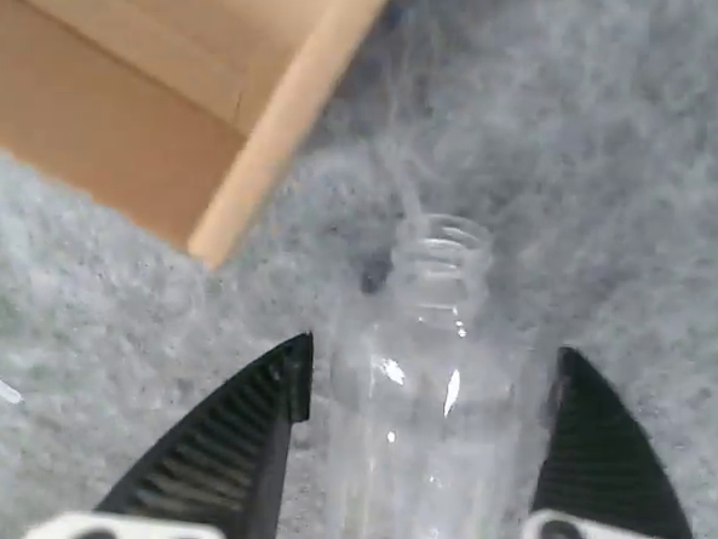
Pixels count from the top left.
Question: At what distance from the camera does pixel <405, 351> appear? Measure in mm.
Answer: About 136 mm.

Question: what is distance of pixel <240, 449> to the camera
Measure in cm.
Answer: The camera is 10 cm from pixel <240, 449>.

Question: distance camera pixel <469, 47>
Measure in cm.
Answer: Its depth is about 11 cm.

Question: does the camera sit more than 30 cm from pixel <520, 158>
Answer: No

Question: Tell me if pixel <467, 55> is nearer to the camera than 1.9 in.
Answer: No

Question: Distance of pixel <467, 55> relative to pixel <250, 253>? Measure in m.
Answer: My estimate is 0.07 m.

